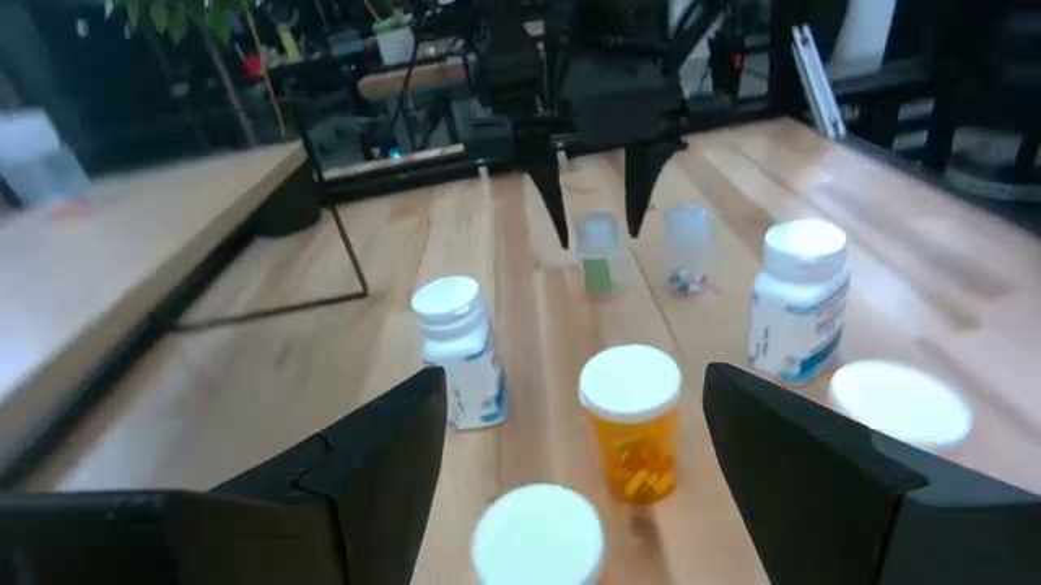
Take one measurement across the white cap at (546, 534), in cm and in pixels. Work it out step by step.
Real size: about 4.3 cm
Opposite edges: (474, 534), (602, 534)
Size in the image = 602 - 474 = 128 px
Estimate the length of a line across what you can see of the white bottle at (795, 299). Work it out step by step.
Real size: about 4.6 cm
Opposite edges: (754, 293), (844, 307)
Size in the image = sqrt((844 - 754)^2 + (307 - 293)^2) = 91 px
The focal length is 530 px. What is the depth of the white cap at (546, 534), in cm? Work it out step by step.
Distance = focal length * real size / size in the image = 530 * 4.3 / 128 = 17.8 cm
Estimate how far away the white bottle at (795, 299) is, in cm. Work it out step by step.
Distance = focal length * real size / size in the image = 530 * 4.6 / 91 = 26.8 cm
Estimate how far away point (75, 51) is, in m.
2.77
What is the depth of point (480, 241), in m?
0.55
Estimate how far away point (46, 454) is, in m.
0.38
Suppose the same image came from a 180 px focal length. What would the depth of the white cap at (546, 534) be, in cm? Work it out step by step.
Distance = focal length * real size / size in the image = 180 * 4.3 / 128 = 6.0 cm
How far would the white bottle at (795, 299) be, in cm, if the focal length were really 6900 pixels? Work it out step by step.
Distance = focal length * real size / size in the image = 6900 * 4.6 / 91 = 348.8 cm
